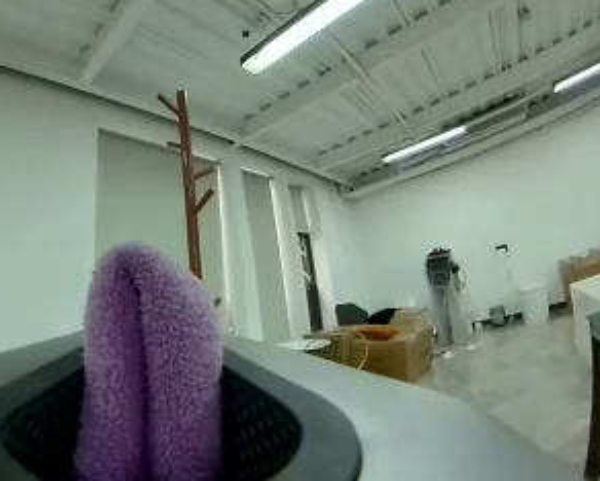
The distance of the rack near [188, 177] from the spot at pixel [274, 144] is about 3.05 m.
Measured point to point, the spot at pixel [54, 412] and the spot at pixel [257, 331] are 3.10 m apart.
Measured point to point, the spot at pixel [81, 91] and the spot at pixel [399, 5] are 2.58 m apart.
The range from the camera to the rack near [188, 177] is 0.80 m.
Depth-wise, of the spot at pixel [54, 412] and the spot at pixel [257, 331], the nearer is the spot at pixel [54, 412].
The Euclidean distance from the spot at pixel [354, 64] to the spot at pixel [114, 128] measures 2.00 m.
